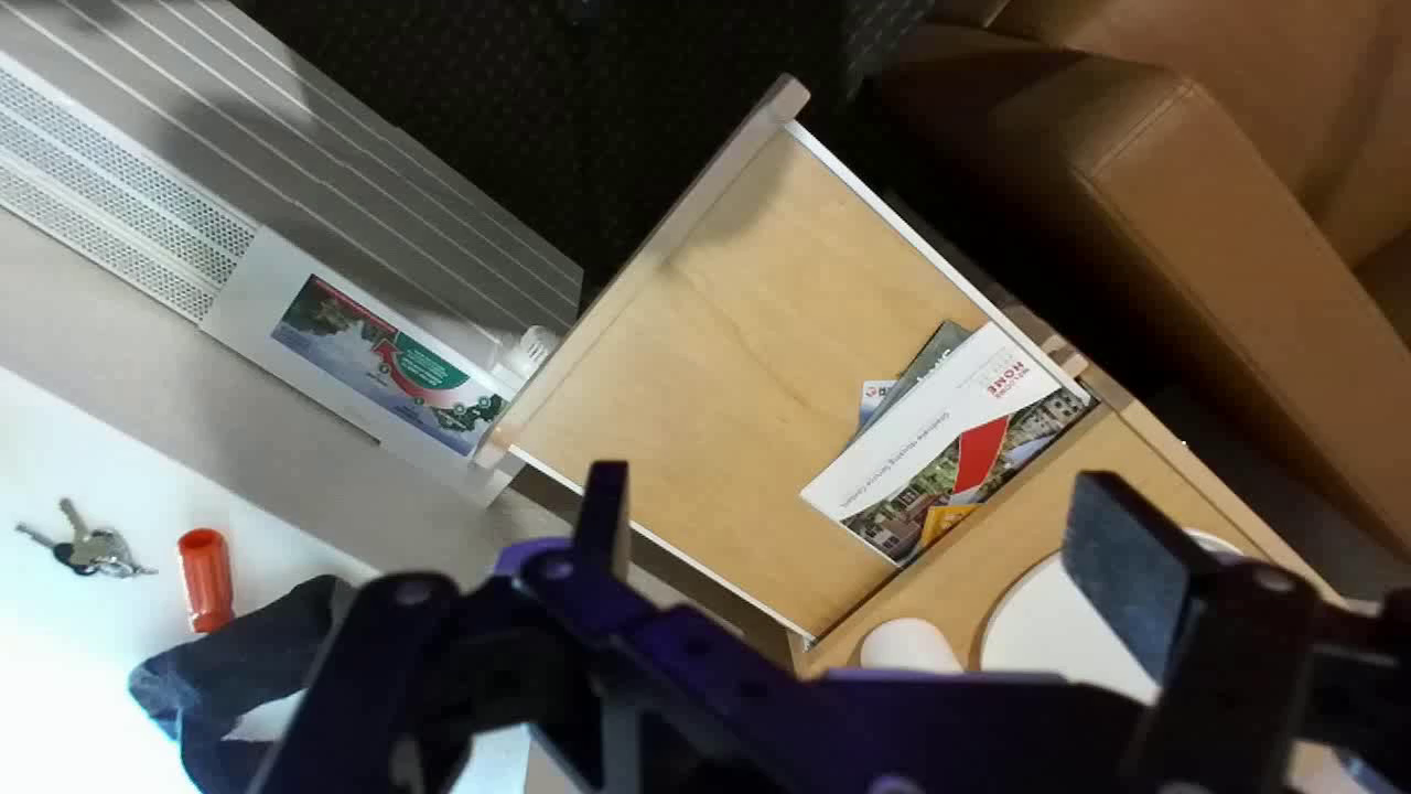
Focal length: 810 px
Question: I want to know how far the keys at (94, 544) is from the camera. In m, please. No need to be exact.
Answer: 0.59 m

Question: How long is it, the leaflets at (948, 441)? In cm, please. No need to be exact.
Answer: 22 cm

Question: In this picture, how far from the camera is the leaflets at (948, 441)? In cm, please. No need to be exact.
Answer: 71 cm

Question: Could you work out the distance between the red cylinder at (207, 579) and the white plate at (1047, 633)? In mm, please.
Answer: 715 mm

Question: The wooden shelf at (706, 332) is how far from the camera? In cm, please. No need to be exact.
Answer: 65 cm

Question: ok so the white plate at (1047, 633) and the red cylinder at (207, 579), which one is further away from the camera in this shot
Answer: The white plate

